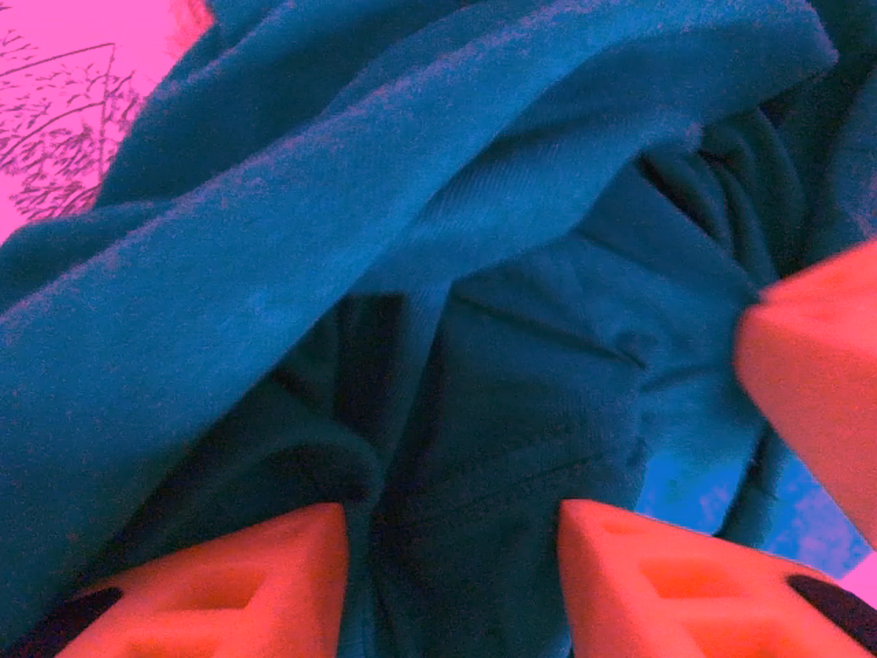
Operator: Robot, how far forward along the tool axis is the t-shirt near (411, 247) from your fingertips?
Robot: 0.006 m
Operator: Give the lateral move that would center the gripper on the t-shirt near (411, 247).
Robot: left 0.006 m
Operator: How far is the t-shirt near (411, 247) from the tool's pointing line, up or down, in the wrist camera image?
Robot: up 0.049 m
